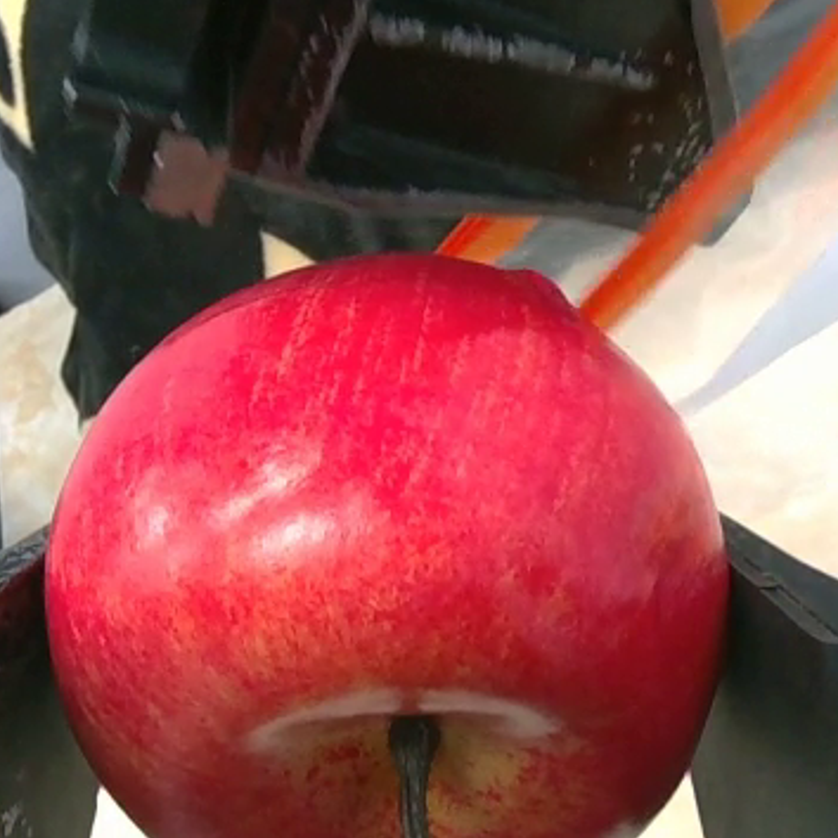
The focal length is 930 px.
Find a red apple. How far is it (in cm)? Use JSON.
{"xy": [389, 495], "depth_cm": 8.4}
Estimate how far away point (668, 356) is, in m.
0.42
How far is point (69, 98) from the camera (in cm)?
8.6
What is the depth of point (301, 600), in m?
0.08
